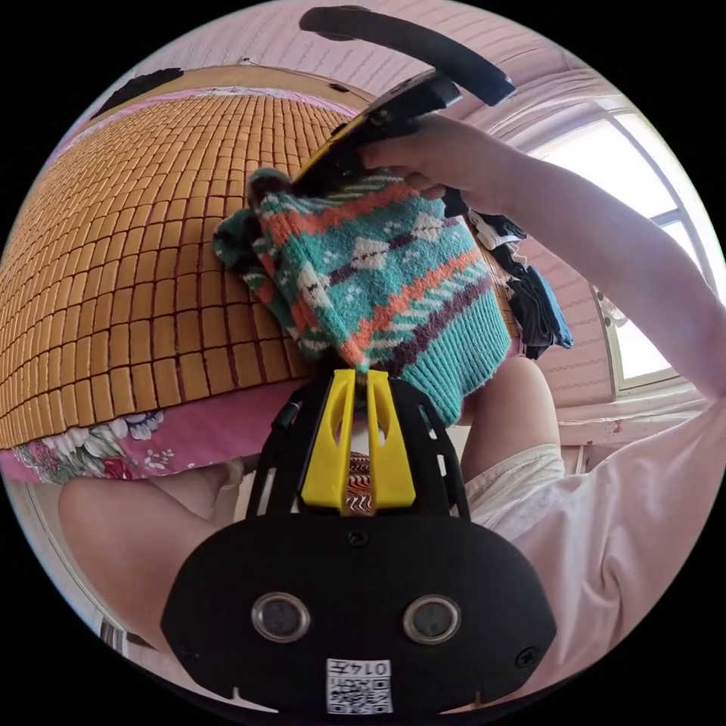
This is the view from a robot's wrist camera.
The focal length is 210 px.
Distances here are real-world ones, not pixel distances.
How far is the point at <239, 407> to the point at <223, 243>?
6.4 in.
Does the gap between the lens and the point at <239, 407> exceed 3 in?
Yes.
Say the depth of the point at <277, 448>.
2.9 in.
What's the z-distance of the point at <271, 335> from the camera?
7.7 in.
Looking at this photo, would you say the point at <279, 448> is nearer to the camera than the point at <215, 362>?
Yes.
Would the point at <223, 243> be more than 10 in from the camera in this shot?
No.
